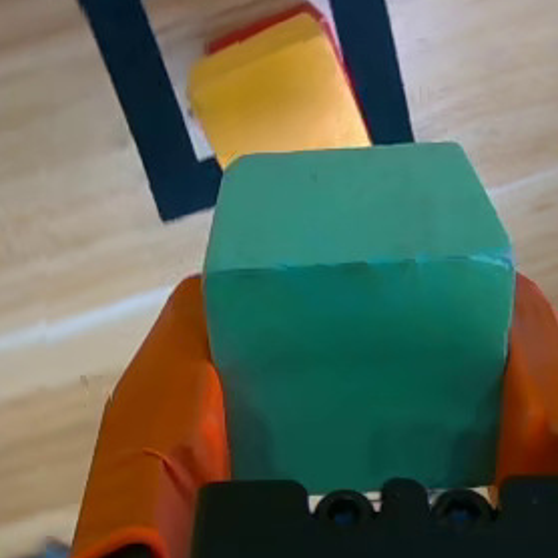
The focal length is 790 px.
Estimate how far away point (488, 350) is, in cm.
11.2
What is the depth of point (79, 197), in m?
0.297
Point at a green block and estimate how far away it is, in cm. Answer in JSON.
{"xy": [358, 265], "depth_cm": 10.6}
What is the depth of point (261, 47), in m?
0.212
